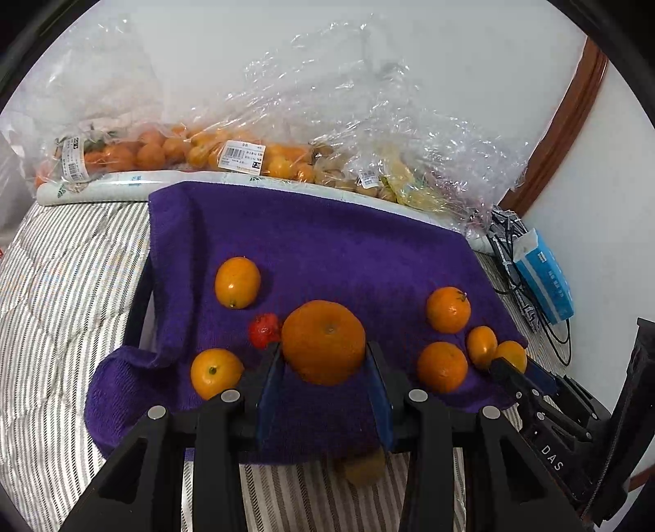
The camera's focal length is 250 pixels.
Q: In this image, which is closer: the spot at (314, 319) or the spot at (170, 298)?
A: the spot at (314, 319)
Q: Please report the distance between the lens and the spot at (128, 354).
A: 0.098 meters
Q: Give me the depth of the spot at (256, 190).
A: 0.209 meters
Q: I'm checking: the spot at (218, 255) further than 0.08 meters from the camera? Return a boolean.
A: true
